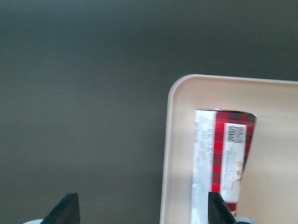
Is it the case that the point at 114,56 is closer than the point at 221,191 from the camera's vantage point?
No

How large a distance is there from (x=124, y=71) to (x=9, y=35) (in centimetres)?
16.7

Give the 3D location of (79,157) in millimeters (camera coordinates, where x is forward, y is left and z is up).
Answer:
(314, 99, -65)

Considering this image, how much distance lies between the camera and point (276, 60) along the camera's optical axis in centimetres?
29.8

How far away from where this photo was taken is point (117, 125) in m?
0.311

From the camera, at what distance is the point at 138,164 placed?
310 mm

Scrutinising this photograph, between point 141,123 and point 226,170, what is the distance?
0.134 m

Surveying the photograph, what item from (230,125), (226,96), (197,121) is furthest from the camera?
(226,96)

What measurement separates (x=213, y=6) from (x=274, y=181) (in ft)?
0.842

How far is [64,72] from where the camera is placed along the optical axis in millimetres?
316

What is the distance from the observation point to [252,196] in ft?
0.984

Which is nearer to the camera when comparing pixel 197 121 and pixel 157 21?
pixel 197 121

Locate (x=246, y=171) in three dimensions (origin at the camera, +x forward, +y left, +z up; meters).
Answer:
(0.301, -0.138, -0.083)

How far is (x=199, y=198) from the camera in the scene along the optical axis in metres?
0.263

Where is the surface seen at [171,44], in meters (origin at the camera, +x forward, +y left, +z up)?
(0.307, -0.030, 0.092)

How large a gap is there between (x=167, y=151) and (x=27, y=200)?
21.4cm

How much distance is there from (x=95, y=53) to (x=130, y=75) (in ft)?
0.185

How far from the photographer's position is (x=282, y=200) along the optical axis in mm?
298

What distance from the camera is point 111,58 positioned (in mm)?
312

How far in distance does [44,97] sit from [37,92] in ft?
0.037

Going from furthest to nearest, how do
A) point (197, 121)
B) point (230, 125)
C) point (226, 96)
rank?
1. point (226, 96)
2. point (197, 121)
3. point (230, 125)

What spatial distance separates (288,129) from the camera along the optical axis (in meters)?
0.298
